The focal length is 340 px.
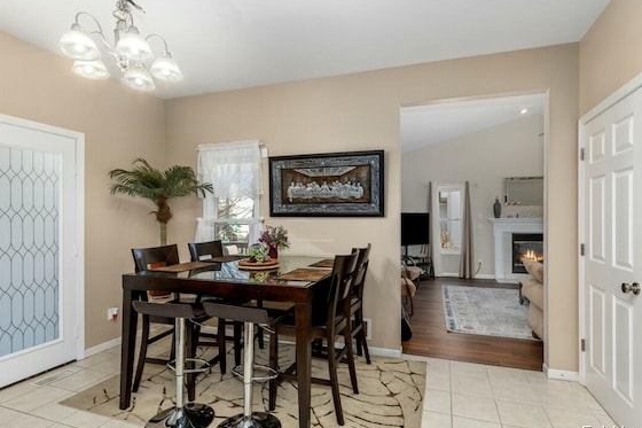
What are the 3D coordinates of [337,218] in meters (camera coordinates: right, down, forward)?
(0.17, 0.05, 3.38)

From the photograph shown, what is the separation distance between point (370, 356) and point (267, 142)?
2.41m

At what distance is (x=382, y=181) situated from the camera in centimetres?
317

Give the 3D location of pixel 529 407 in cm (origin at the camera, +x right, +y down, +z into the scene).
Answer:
(144, 134, 229)

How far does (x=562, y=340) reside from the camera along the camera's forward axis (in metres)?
2.66

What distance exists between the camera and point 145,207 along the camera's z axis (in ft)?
12.8

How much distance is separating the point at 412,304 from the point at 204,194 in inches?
119

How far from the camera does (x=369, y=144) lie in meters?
3.26

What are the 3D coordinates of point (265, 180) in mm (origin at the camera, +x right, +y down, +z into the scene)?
(-602, -363, 3675)

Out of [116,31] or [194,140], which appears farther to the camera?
[194,140]

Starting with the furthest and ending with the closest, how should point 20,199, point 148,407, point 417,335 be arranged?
point 417,335 > point 20,199 > point 148,407

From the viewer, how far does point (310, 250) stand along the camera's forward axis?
348cm

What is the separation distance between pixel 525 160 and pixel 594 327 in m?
5.31

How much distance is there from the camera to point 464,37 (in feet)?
8.60

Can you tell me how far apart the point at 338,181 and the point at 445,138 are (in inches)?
183

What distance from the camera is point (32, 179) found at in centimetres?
287

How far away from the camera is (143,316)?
2418 millimetres

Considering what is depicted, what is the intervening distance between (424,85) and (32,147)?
3.41 metres

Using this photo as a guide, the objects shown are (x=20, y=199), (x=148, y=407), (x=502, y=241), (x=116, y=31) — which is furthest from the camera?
(x=502, y=241)

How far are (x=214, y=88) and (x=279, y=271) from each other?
7.90 ft

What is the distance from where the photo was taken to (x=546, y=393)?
2472mm

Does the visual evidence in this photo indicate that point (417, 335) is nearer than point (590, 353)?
No

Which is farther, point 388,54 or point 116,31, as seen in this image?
point 388,54
